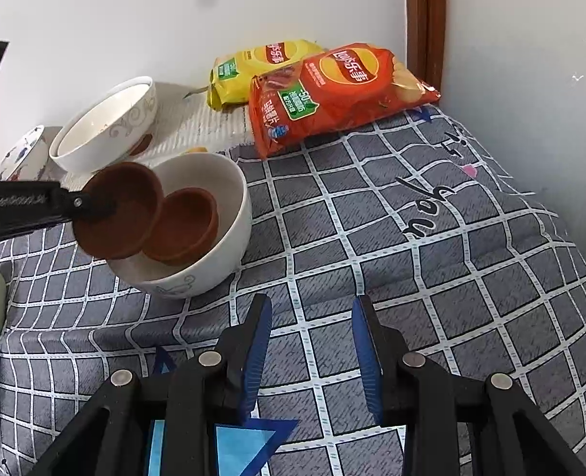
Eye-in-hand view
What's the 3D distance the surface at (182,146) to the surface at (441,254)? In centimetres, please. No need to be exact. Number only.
32
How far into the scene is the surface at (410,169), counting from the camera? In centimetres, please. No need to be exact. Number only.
25
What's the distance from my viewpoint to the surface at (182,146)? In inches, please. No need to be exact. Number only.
14
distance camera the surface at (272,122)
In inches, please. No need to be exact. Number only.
10
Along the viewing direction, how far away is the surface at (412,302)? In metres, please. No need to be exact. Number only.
0.18
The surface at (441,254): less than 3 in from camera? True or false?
false
